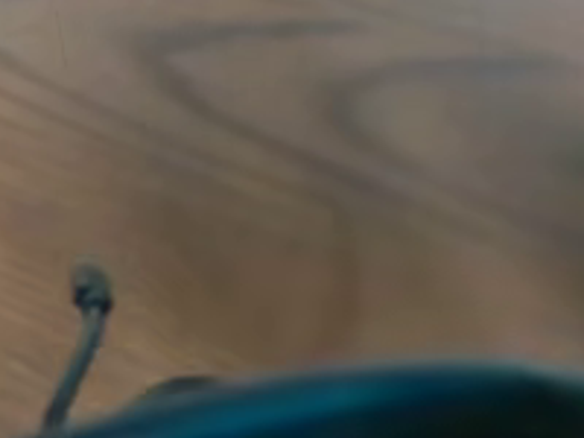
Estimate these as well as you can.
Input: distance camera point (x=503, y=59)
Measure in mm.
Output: Somewhere near 413 mm.
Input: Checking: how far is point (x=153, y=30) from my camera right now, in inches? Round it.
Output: The depth is 17 in.
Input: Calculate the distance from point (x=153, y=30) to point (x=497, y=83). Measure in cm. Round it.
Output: Straight line: 16 cm.
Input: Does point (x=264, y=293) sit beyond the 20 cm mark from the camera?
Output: yes
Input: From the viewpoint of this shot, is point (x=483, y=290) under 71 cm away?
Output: yes
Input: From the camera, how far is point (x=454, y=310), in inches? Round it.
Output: Roughly 14 in.
